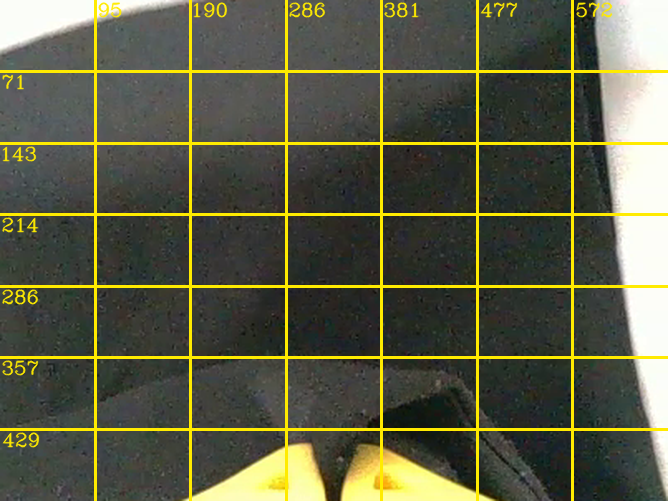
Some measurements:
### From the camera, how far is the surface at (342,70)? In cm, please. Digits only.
20.6

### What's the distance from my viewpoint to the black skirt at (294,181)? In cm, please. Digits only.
22.5

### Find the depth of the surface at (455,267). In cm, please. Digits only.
19.5

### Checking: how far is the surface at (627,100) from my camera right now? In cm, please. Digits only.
16.3

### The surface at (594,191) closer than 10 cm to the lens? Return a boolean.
false

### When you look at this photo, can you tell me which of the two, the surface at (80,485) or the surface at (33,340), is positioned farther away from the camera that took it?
surface at (33,340)

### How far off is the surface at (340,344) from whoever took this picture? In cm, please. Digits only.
22.7

